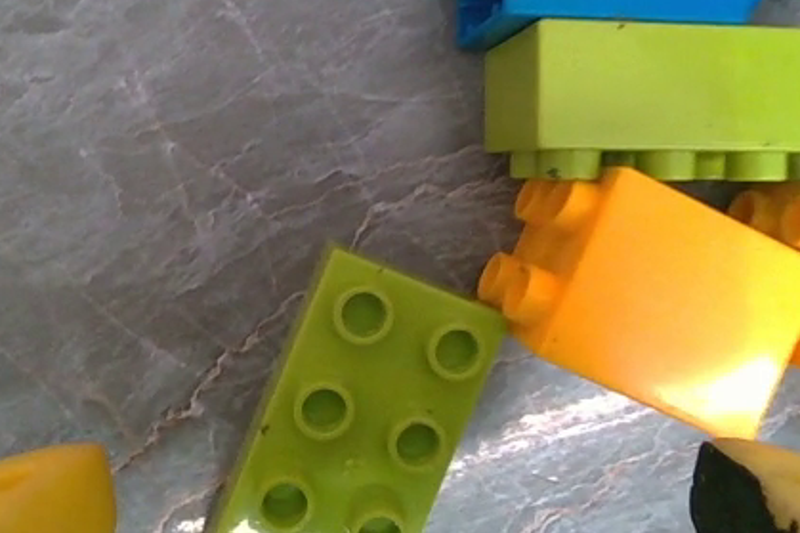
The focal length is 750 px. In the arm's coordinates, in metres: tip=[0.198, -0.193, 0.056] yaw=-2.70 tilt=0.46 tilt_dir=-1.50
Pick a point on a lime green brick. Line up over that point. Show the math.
Lime green brick: at (346, 461)
Spot straight below the gripper: (366, 413)
Gap right in the picture ≈ -0.004 m
Gap up in the picture ≈ -0.008 m
Picture right, in the arm's axes = (cos(yaw), sin(yaw)) = (cos(-2.70), sin(-2.70)) = (-0.904, -0.427)
Picture up, in the arm's axes = (-sin(yaw), cos(yaw)) = (0.427, -0.904)
Move = gap right × picture right + gap up × picture up = -0.004 × (-0.904, -0.427) + (-0.008) × (0.427, -0.904) = (0.000, 0.009) m
Goal = tip + move = (0.198, -0.193) + (0.000, 0.009) = (0.198, -0.184) m
Length of the move = √(0.000² + 0.009²) = 0.009 m
Lined up to begin with (within 0.02 m)? 0.009 < 0.02, so yes
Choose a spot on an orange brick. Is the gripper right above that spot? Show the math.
Orange brick: at (663, 297)
Spot straight below the gripper: (366, 413)
Gap right in the picture ≈ 0.044 m
Gap up in the picture ≈ 0.019 m
Picture right, in the arm's axes = (cos(yaw), sin(yaw)) = (cos(-2.70), sin(-2.70)) = (-0.904, -0.427)
Picture up, in the arm's axes = (-sin(yaw), cos(yaw)) = (0.427, -0.904)
Move = gap right × picture right + gap up × picture up = 0.044 × (-0.904, -0.427) + 0.019 × (0.427, -0.904) = (-0.032, -0.036) m
Goal = tip + move = (0.198, -0.193) + (-0.032, -0.036) = (0.166, -0.229) m
Length of the move = √((-0.032)² + (-0.036)²) = 0.048 m
Lined up (within 0.02 m)? 0.048 ≥ 0.02, so no
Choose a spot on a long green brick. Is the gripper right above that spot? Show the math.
Long green brick: at (701, 86)
Spot straight below the gripper: (366, 413)
Gap right in the picture ≈ 0.050 m
Gap up in the picture ≈ 0.052 m
Picture right, in the arm's axes = (cos(yaw), sin(yaw)) = (cos(-2.70), sin(-2.70)) = (-0.904, -0.427)
Picture up, in the arm's axes = (-sin(yaw), cos(yaw)) = (0.427, -0.904)
Move = gap right × picture right + gap up × picture up = 0.050 × (-0.904, -0.427) + 0.052 × (0.427, -0.904) = (-0.023, -0.068) m
Goal = tip + move = (0.198, -0.193) + (-0.023, -0.068) = (0.175, -0.261) m
Length of the move = √((-0.023)² + (-0.068)²) = 0.072 m
Lined up (within 0.02 m)? 0.072 ≥ 0.02, so no
